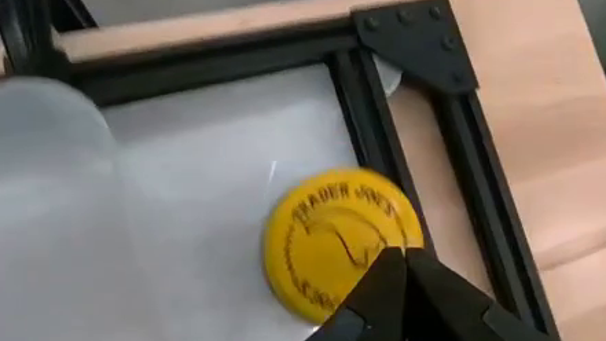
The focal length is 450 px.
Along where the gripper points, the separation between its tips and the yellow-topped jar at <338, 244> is 3.8 inches.
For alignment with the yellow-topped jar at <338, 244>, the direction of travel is left.
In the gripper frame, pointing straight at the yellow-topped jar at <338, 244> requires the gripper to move down.
